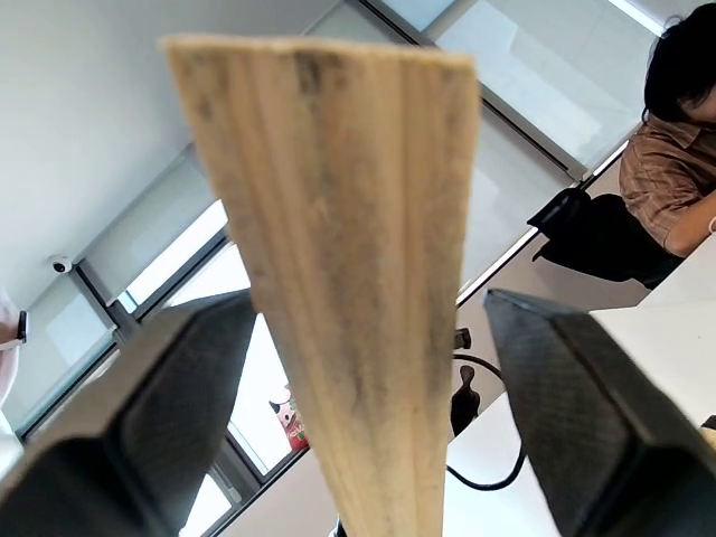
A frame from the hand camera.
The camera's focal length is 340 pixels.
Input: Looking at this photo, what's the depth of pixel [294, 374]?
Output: 0.087m from the camera.
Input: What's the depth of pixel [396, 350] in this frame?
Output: That's 0.081m.
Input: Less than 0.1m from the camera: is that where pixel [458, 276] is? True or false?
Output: true
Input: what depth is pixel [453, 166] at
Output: Roughly 0.063m.
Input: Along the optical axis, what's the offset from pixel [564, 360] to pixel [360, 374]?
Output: Pixel [360, 374] is farther by 0.020m.
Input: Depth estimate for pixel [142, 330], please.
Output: Roughly 0.065m.
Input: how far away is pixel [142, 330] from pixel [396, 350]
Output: I get 0.053m.
